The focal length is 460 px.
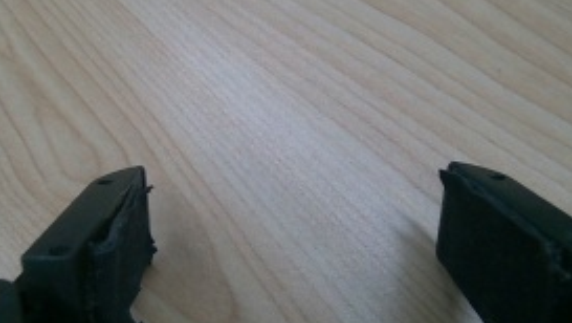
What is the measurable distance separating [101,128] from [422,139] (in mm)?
86

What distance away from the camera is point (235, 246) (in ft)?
0.345

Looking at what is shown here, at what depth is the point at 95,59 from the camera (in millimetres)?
132

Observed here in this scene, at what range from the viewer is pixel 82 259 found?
61mm

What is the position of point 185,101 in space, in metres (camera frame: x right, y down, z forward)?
(-0.028, -0.017, 0.126)

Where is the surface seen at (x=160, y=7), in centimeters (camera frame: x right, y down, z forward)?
(-4.1, -5.0, 14.4)

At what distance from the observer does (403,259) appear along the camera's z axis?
0.106 meters

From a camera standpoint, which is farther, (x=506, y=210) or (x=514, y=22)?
(x=514, y=22)

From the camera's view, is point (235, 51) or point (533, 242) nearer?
point (533, 242)

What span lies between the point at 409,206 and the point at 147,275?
6.4 centimetres

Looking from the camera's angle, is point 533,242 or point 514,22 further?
point 514,22

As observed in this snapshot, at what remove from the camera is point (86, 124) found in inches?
4.74

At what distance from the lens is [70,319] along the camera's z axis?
6.0 cm

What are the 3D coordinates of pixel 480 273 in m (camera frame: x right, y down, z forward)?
(0.033, 0.019, 0.079)

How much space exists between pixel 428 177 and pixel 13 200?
0.340 ft

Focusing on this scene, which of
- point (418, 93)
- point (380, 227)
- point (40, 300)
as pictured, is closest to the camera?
point (40, 300)

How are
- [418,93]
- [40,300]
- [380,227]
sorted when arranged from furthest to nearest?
[418,93] > [380,227] > [40,300]

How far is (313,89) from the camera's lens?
13.0cm

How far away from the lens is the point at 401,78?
0.439ft

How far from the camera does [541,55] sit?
0.461 ft

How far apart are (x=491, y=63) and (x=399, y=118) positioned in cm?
3.6

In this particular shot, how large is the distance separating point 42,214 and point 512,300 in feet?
0.330

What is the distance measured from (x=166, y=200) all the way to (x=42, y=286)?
52 mm
